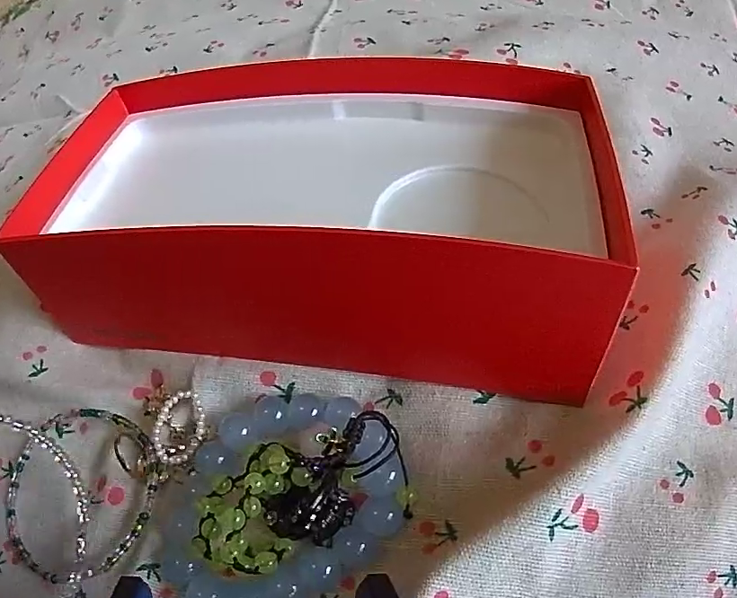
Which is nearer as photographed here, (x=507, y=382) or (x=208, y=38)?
(x=507, y=382)

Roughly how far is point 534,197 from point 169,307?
4.45 inches

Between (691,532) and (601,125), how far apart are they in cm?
11.5

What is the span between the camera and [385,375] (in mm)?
167

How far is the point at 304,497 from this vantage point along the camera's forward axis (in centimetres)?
13.7

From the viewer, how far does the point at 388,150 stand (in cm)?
17.8

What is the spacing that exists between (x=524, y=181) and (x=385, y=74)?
0.202 ft

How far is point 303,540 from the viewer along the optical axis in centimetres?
13.9

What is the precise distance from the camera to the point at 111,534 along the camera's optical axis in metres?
0.143

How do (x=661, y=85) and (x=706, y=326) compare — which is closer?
(x=706, y=326)

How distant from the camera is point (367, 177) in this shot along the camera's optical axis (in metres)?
0.171

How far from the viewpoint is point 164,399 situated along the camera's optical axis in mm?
171

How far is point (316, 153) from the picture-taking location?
18.2 centimetres

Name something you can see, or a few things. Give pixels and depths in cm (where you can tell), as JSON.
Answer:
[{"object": "blue bead bracelet", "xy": [371, 527]}, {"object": "cherry-print bed", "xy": [704, 536], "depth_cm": 12.4}, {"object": "red box", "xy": [344, 303], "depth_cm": 14.3}, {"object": "green bead bracelet", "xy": [245, 509]}]

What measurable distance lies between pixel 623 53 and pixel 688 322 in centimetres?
18.5

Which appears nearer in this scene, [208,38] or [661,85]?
[661,85]

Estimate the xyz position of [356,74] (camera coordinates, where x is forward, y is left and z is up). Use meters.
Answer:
(0.186, 0.001, 0.081)

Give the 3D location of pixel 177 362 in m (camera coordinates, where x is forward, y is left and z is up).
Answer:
(0.178, 0.064, -0.020)
